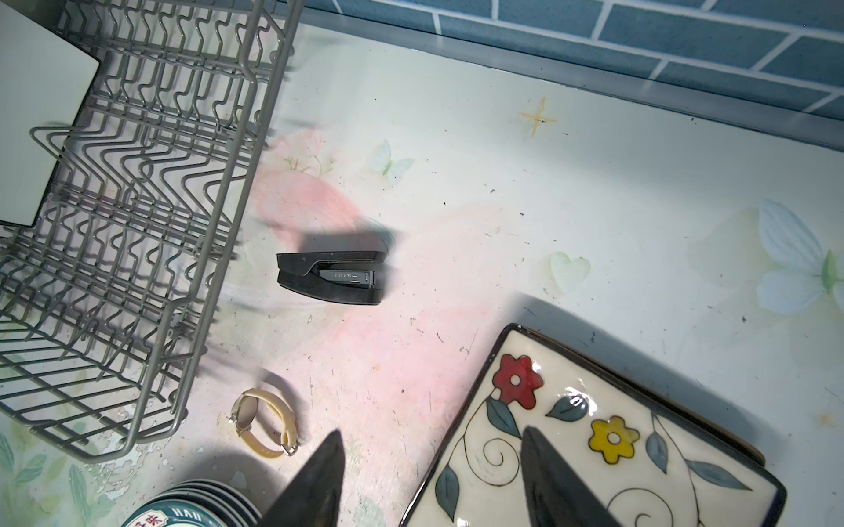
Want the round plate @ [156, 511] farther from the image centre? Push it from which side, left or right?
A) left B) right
B)
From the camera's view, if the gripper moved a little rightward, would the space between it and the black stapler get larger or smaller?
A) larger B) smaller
A)
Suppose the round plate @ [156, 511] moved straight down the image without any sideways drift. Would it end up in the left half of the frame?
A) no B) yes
B)
